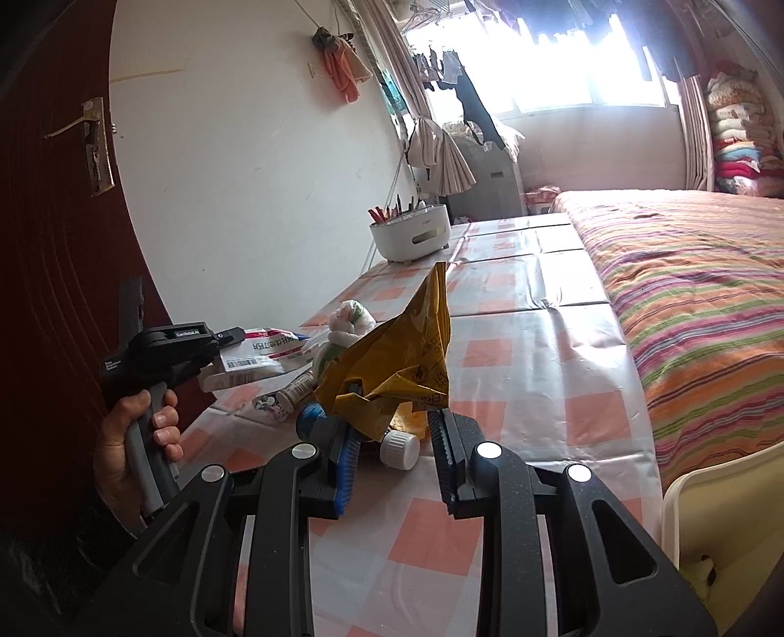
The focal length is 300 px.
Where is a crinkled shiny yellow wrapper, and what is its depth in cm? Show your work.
Pixel: (398, 363)
Opposite edges: (376, 327), (448, 404)
Size in pixels = √((448 - 376)² + (404 - 327)²) = 105 px
Actual size ≈ 4.2 cm
Distance from the camera = focal length · actual size / size in pixels = 300 · 4.2 / 105 = 12.0 cm
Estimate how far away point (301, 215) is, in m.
0.882
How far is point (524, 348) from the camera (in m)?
0.324
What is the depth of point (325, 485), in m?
0.069
